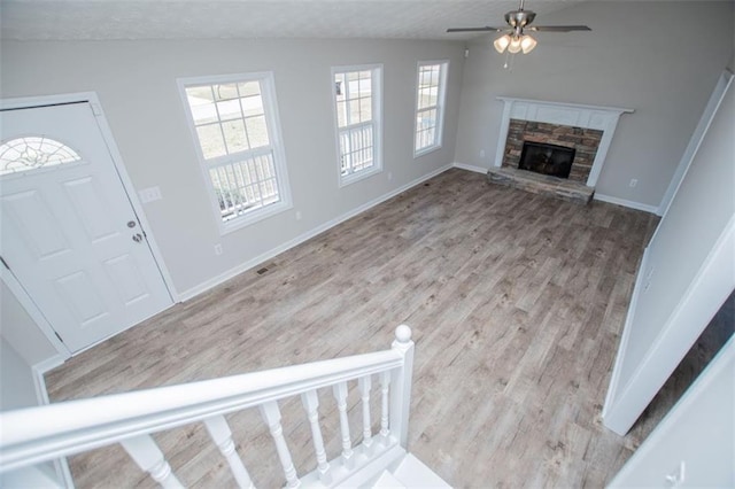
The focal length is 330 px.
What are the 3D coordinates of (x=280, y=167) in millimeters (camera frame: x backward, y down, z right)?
(-4027, -951, -1064)

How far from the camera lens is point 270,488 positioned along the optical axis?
2.04 m

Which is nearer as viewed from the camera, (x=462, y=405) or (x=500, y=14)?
(x=462, y=405)

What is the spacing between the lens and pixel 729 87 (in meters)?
3.50

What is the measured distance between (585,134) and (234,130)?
17.8 feet

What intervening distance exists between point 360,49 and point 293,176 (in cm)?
188

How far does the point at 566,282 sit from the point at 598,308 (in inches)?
17.2

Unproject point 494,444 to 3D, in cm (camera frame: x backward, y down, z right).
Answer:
(-226, 138, 87)

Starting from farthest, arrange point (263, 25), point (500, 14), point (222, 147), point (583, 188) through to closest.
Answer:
point (583, 188) > point (500, 14) > point (222, 147) > point (263, 25)

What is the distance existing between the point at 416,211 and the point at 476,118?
272 centimetres

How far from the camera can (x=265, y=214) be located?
4.09 metres

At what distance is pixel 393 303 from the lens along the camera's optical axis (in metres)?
3.51

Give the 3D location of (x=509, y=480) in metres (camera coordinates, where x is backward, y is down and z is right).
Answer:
(-2.07, 1.49, 0.89)

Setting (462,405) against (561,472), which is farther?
(462,405)

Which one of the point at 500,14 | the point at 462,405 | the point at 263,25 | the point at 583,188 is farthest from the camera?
the point at 583,188

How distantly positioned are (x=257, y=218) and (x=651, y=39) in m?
5.88

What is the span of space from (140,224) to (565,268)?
4.66m

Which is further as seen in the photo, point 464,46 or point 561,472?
point 464,46

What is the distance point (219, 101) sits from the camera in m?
3.34

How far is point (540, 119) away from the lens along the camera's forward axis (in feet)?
19.0

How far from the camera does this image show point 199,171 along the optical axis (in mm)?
3332

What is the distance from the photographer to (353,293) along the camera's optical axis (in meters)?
3.66

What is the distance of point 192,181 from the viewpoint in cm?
332
